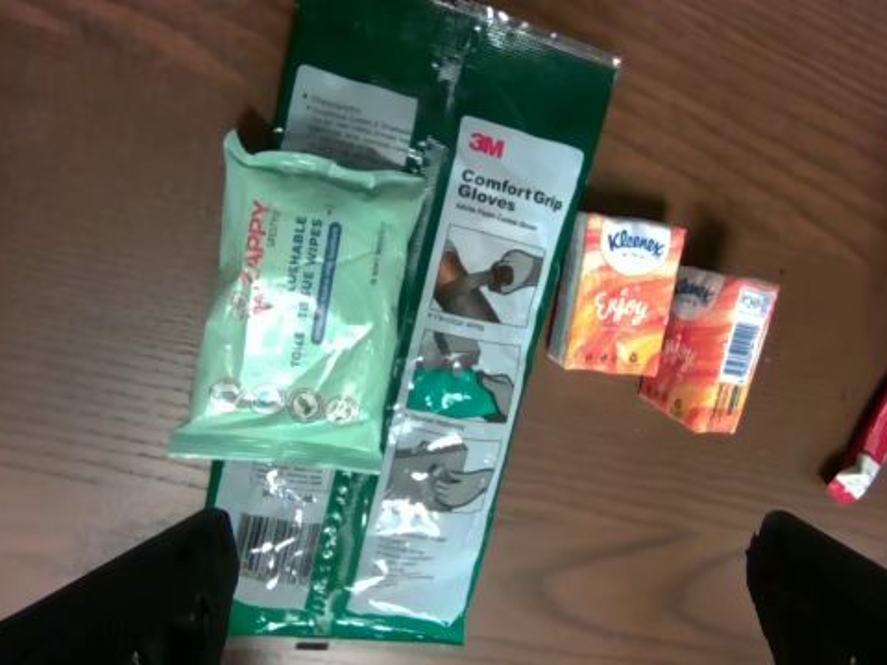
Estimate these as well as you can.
depth of the barcode at (x=276, y=542)
Give it in m.
0.274 meters
how do i move the hand so it points straight at the green glove pack at (x=440, y=93), left/right and up/down
Give it in m.
Left by 0.021 meters, up by 0.052 meters
State the lateral offset of the barcode at (x=276, y=542) with respect to the gripper tips. Give it in m.
Left by 0.097 meters
What's the horizontal offset of the red packet at (x=876, y=442) from the tool tip in this view, in m?
Right by 0.241 meters
Give me the range from the camera to the red packet at (x=876, y=442). Give it in m.
0.371 meters
how far do I still have to push forward to be even with the green glove pack at (x=440, y=93)
Give it in m.
0.202 meters
